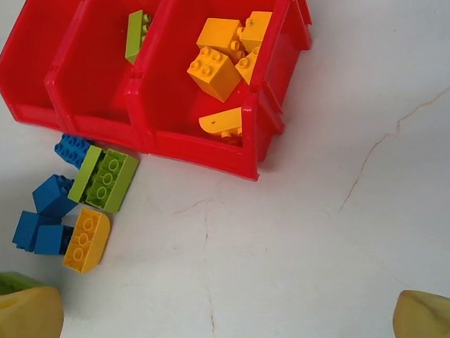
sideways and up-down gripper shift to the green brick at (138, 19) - left: 0.105 m, up: 0.071 m
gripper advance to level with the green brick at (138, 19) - 0.367 m
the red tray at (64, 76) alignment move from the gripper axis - left: 0.175 m, up: 0.016 m
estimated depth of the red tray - 0.359 m
